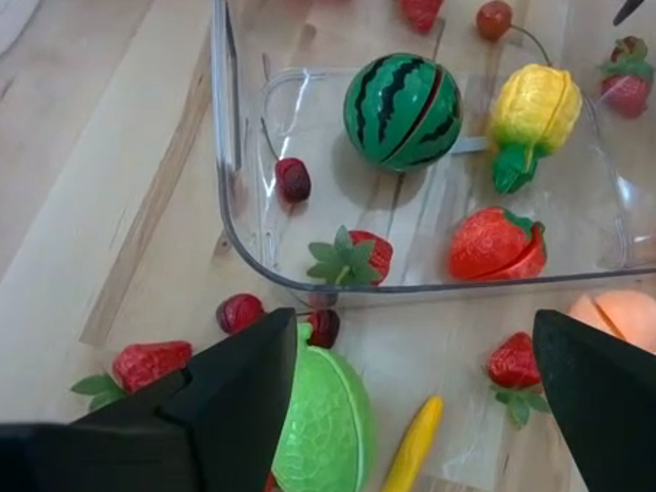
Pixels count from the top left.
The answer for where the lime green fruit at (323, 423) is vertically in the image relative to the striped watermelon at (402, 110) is down.
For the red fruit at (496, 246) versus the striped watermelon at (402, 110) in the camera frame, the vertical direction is down.
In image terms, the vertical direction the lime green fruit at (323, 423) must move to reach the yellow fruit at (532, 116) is up.
